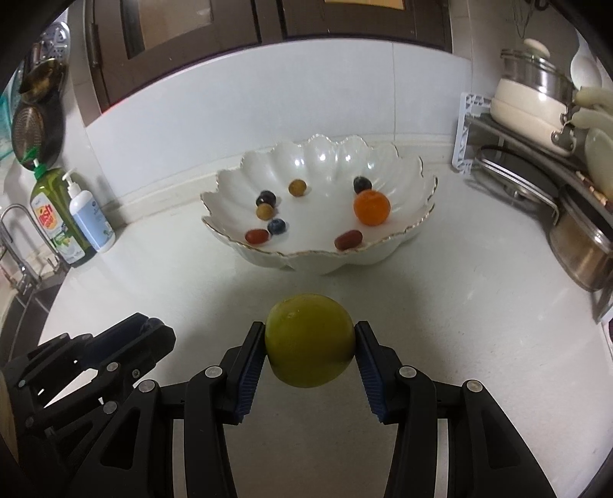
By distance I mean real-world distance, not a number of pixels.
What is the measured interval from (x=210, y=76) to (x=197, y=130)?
10.2 centimetres

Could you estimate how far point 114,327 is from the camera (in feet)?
0.343

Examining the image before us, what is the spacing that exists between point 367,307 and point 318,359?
0.129 metres

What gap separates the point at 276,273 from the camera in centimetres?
25.9

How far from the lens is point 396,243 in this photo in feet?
0.635

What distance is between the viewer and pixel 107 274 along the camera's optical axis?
0.989 ft

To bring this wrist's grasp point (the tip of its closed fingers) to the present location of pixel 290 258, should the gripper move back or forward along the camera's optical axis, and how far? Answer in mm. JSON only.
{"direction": "forward", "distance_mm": 53}

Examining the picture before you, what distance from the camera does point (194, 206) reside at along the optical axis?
1.300ft

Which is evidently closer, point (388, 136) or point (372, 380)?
point (372, 380)

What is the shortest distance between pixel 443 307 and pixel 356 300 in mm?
88

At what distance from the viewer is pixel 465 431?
0.154 ft

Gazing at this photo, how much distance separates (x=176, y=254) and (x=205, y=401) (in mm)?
299

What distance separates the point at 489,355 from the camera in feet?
0.523

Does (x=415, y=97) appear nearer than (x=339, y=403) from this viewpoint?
No

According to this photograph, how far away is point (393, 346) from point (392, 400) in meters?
0.128

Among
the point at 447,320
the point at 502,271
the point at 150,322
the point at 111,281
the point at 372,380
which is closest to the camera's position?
the point at 372,380

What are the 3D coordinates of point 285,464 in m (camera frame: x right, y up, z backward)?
(-0.019, -0.149, -0.128)

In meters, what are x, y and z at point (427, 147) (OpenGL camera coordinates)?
(0.236, 0.233, -0.391)

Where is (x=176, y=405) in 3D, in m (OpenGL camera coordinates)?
(-0.047, -0.050, -0.062)

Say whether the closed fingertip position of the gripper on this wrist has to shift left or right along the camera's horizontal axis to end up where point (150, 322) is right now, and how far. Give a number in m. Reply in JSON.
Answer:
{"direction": "left", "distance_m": 0.100}

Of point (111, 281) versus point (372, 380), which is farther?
point (111, 281)

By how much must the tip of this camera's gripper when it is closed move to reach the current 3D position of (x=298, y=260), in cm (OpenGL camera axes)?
(-1.0, 3.9, -5.6)

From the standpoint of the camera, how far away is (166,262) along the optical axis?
298 millimetres

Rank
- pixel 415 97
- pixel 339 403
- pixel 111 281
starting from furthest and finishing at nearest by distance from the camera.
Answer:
pixel 415 97 → pixel 111 281 → pixel 339 403

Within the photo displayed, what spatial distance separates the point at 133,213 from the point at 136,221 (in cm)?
1.8

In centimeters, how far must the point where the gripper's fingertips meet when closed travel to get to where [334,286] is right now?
11.2

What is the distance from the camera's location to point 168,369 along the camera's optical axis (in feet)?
0.615
